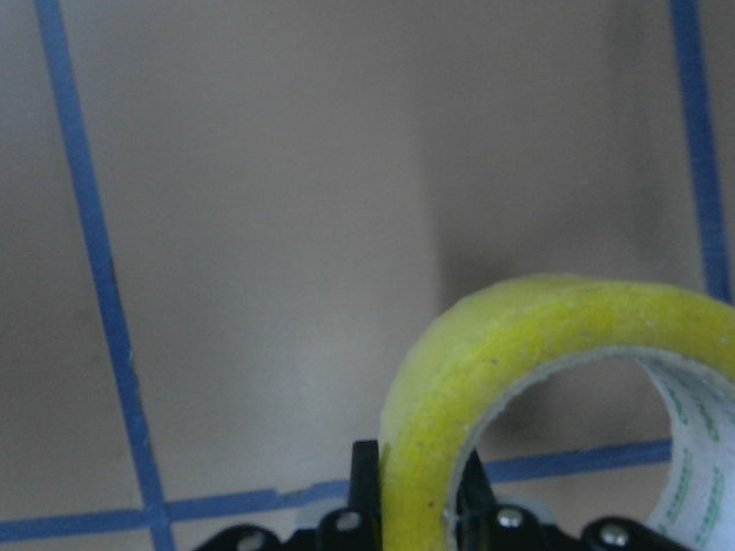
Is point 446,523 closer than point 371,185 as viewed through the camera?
Yes

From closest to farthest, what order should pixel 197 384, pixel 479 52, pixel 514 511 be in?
1. pixel 514 511
2. pixel 479 52
3. pixel 197 384

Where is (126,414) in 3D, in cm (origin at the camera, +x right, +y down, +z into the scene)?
(-10.4, 6.0, 23.4)

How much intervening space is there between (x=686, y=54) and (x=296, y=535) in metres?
0.212

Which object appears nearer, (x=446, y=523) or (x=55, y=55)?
(x=446, y=523)

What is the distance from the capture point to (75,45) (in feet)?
0.726

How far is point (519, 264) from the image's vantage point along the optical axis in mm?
215

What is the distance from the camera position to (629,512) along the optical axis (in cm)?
22.1

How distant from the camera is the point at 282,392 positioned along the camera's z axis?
22.8cm

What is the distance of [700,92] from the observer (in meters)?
0.204

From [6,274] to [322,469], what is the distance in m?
0.158

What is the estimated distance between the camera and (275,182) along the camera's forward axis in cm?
22.0

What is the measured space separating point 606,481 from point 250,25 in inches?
9.13

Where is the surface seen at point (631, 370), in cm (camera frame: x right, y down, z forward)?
(10.5, 3.8, 21.6)

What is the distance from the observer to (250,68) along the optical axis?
0.711 ft

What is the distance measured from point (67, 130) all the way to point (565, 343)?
21.0 cm

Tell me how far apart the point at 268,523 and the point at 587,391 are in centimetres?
14.5

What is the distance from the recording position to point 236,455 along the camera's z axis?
0.761ft

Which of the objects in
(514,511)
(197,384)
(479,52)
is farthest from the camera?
(197,384)

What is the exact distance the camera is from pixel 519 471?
0.223 metres

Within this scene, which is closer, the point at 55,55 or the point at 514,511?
the point at 514,511

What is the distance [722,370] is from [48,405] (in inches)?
9.86

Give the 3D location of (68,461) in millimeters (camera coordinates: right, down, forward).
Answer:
(-131, 81, 238)
